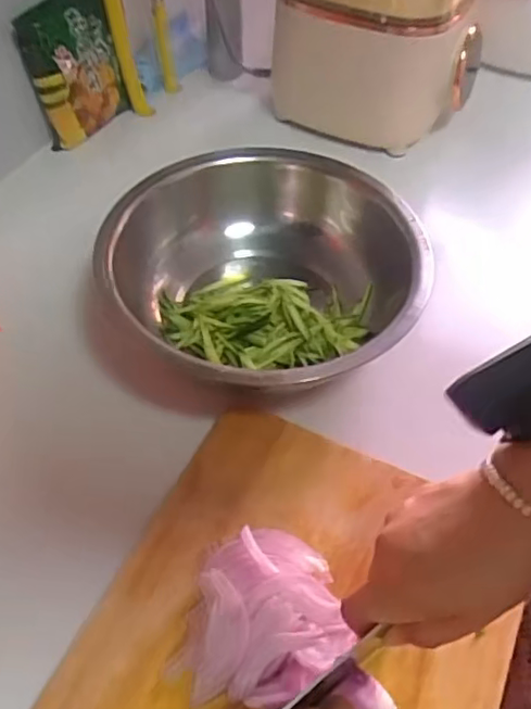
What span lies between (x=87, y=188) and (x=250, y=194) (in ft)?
0.856

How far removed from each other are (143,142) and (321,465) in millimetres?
528

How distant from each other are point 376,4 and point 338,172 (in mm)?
203

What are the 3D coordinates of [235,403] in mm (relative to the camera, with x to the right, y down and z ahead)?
(-26, 41, 546)

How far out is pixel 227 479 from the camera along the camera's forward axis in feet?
1.586

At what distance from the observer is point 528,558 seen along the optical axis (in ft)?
1.065

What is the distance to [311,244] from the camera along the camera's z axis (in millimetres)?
670

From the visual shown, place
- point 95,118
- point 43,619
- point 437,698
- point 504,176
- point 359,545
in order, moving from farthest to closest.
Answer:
point 504,176, point 95,118, point 43,619, point 359,545, point 437,698

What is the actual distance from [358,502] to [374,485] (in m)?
0.018

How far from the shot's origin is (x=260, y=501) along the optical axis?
1.561 feet

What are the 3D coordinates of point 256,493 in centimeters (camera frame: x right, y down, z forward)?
(-0.6, 10.4, 47.9)

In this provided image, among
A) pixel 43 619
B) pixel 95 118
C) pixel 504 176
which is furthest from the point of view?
pixel 504 176

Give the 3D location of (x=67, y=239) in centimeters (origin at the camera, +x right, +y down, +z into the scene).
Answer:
(-23.7, -13.8, 77.4)

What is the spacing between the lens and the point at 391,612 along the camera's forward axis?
344 mm

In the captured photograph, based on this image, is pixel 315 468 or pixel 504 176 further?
pixel 504 176

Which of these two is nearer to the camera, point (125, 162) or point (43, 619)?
point (43, 619)

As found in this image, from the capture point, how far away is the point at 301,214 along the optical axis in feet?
2.127

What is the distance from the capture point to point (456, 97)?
0.776m

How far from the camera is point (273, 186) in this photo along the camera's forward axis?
0.645m

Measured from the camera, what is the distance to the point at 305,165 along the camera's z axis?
63.6 cm

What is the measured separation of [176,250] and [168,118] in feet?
1.029

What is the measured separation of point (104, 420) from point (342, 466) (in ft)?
0.759

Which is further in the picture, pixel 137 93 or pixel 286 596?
pixel 137 93
